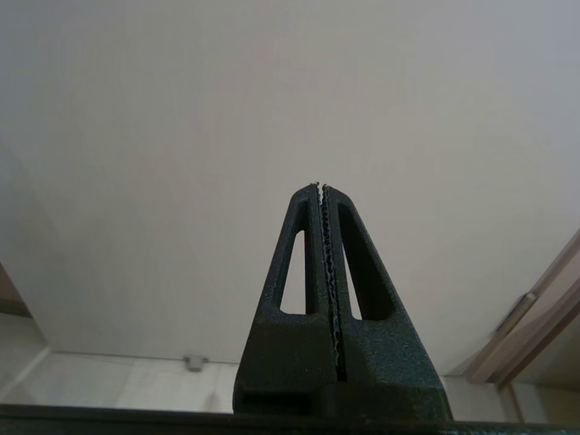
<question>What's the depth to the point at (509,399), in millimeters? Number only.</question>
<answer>885</answer>
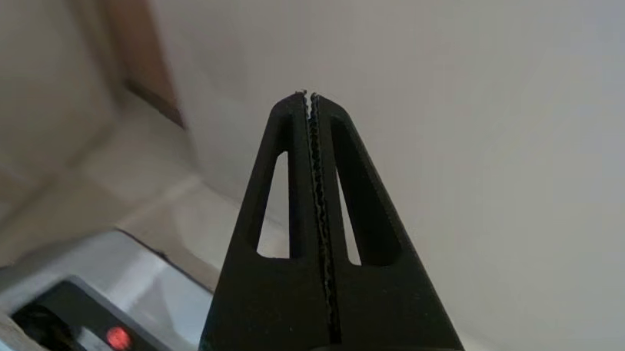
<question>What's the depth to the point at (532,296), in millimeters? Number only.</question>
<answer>710</answer>
